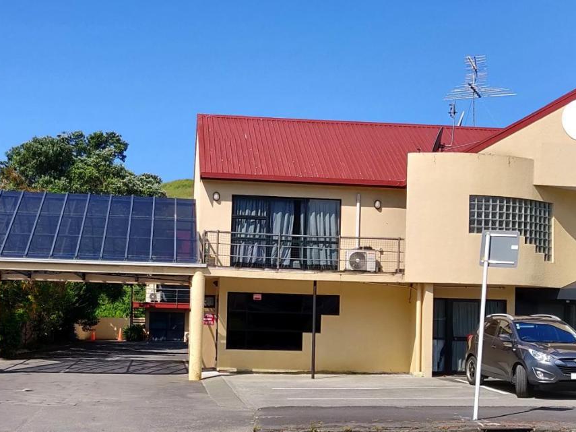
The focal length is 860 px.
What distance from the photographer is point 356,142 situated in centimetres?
2534

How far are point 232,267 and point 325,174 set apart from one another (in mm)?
3833

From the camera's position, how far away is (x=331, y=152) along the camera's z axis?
2448 cm

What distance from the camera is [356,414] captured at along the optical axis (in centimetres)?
1328

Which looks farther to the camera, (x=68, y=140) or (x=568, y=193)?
(x=68, y=140)

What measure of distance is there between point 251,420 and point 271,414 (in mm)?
311

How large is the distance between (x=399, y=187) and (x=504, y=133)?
126 inches

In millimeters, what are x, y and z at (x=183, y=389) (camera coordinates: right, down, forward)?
(-2226, 3697, 18470)

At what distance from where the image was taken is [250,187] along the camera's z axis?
22963 millimetres

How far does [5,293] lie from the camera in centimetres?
2953

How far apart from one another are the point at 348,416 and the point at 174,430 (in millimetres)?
2671

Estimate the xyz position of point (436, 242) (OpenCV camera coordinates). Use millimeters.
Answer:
(3697, 653, 21192)

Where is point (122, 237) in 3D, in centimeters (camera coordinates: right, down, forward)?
(-406, 53, 2137)

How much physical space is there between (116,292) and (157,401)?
32.5 meters

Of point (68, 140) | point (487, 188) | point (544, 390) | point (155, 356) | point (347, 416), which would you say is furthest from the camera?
point (68, 140)

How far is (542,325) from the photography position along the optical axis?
1754 cm

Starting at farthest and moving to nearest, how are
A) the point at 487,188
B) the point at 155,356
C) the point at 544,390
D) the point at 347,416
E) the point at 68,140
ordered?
the point at 68,140 → the point at 155,356 → the point at 487,188 → the point at 544,390 → the point at 347,416

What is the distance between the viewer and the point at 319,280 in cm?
2164

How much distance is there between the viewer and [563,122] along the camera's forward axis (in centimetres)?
2178

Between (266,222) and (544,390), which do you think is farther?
(266,222)

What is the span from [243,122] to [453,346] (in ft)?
29.4

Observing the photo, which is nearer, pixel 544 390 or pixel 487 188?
pixel 544 390

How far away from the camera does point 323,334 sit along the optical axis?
2320 cm
